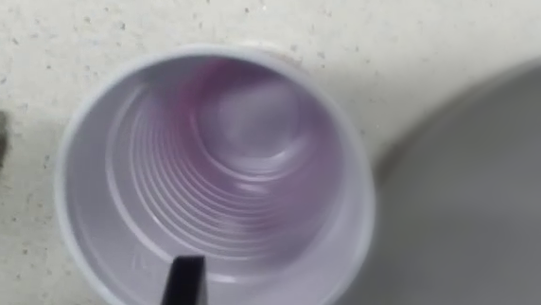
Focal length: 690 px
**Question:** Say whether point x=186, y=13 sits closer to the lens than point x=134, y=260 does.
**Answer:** No.

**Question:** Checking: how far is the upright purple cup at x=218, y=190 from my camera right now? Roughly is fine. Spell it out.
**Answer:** Two hundred ninety-five millimetres.

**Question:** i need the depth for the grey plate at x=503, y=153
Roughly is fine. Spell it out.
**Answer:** Two hundred ninety-nine millimetres.

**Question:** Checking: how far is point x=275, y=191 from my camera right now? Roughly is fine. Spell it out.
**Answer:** Three hundred nine millimetres.

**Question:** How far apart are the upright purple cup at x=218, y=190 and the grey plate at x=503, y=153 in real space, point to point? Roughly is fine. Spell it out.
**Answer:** One hundred twenty-four millimetres.

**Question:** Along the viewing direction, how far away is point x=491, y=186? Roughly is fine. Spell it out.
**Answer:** Three hundred four millimetres.

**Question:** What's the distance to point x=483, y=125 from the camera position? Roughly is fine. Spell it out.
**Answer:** Two hundred ninety-five millimetres.

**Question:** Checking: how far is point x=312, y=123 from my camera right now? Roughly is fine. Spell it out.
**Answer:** Three hundred seven millimetres.

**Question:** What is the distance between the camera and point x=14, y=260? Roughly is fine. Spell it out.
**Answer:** Three hundred forty-two millimetres.

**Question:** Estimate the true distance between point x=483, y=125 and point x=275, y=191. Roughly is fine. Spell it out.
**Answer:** Ninety-four millimetres.

